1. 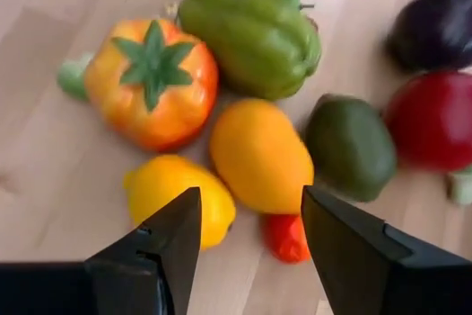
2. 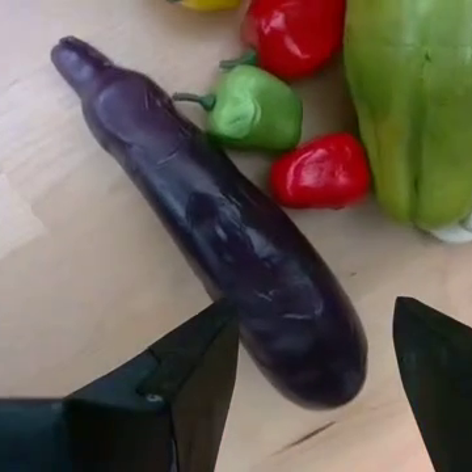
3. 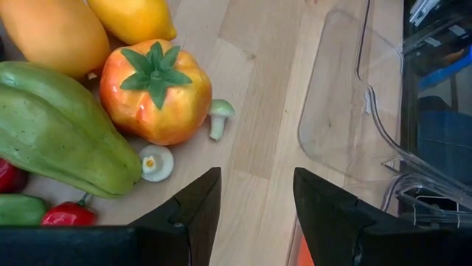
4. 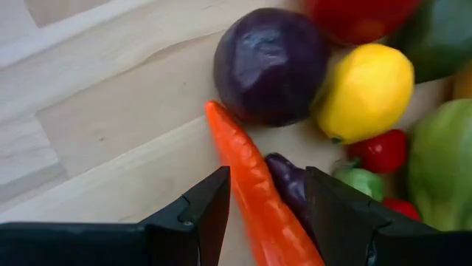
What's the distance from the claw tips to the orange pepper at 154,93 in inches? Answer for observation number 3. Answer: 3.7 in
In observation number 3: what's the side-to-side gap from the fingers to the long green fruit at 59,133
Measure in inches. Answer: 4.3 in left
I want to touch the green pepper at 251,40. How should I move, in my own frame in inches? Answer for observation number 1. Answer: 0.3 in right; 2.2 in up; 3.3 in forward
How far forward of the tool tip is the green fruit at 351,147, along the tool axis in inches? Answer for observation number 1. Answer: 3.0 in
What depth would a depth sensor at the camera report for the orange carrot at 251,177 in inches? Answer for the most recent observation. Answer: 5.5 in
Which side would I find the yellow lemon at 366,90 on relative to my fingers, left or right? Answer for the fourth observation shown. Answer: right
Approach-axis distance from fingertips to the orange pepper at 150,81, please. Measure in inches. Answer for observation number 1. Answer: 2.6 in
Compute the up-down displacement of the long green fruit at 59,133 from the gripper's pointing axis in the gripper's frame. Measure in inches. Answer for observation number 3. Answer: 0.5 in up
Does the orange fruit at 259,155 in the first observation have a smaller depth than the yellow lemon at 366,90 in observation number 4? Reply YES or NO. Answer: NO
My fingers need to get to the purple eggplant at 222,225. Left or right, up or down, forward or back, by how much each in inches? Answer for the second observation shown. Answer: 0.9 in left; 0.7 in up; 0.9 in forward
